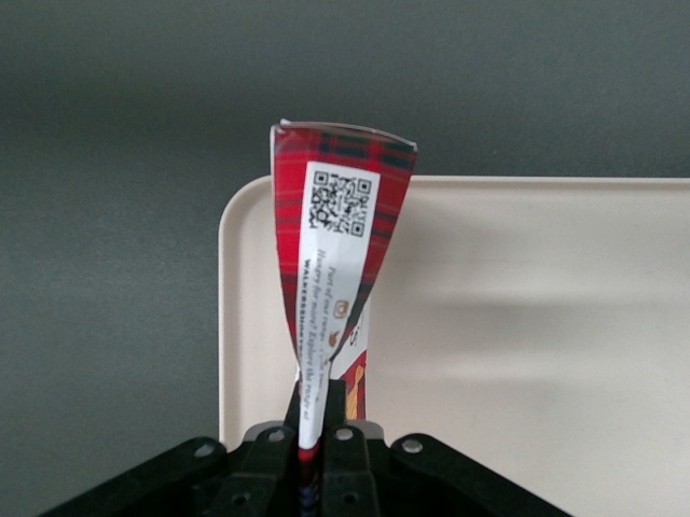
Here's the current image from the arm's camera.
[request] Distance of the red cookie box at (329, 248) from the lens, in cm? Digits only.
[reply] 11.8
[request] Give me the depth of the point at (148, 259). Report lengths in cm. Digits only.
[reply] 24.2
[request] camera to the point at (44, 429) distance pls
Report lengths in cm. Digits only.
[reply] 23.8
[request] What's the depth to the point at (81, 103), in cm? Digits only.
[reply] 24.1
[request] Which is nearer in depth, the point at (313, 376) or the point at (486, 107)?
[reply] point at (313, 376)
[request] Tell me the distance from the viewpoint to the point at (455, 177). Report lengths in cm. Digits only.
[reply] 24.3
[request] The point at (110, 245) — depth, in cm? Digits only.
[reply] 24.1
